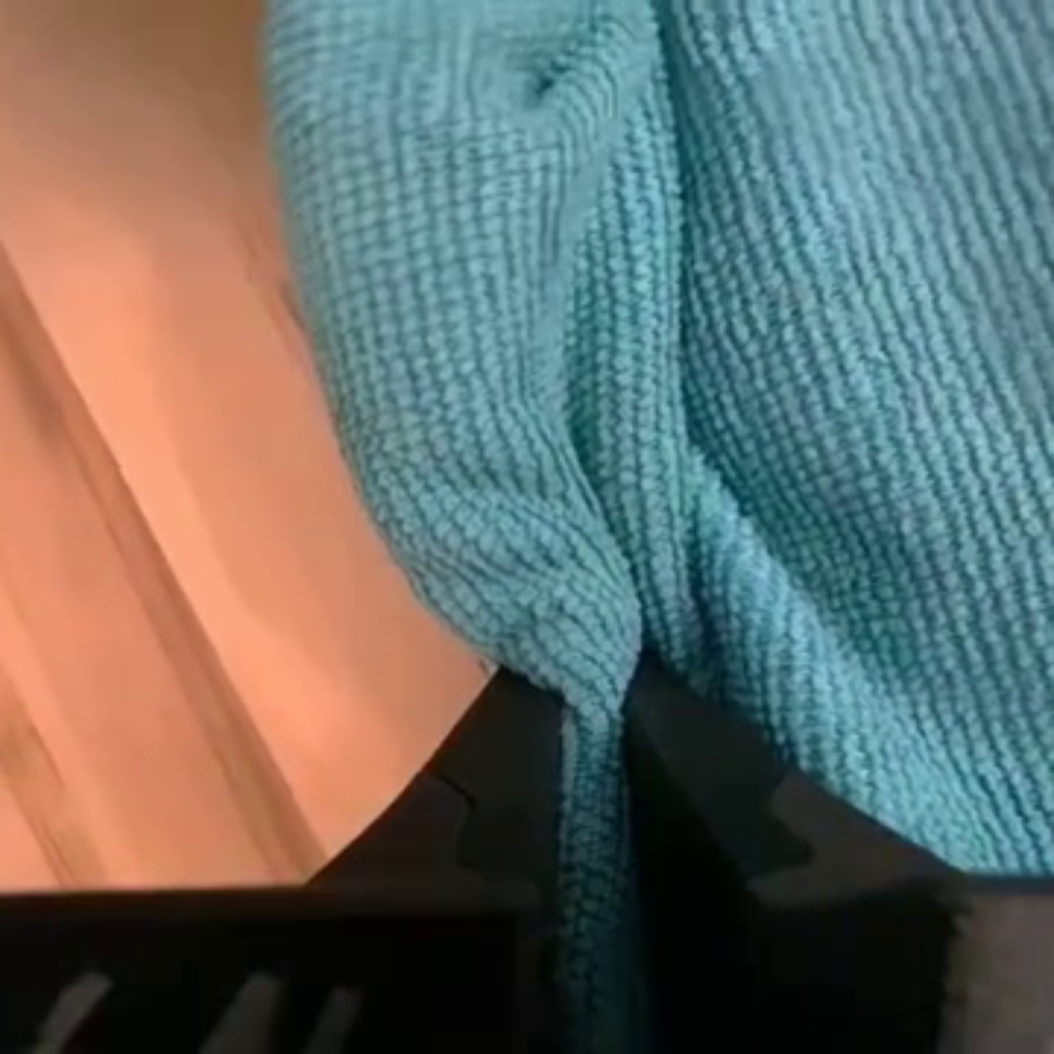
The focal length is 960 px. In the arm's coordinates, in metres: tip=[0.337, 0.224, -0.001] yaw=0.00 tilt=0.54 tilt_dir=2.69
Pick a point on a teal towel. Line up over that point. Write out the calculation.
Teal towel: pixel (589, 622)
Where the gripper would land: (602, 678)
Gap right in the picture ≈ 0.004 m
Gap up in the picture ≈ 0.010 m
Picture right, in the arm's axes = (cos(yaw), sin(yaw)) = (cos(0.00), sin(0.00)) = (1.000, 0.000)
Picture up, in the arm's axes = (-sin(yaw), cos(yaw)) = (0.000, 1.000)
Move = gap right × picture right + gap up × picture up = 0.004 × (1.000, 0.000) + 0.010 × (0.000, 1.000) = (0.004, 0.010) m
Target = tip + move = (0.337, 0.224) + (0.004, 0.010) = (0.341, 0.234) m
Length of the move = √(0.004² + 0.010²) = 0.011 m
Lined up to begin with (within 0.02 m)? 0.011 < 0.02, so yes
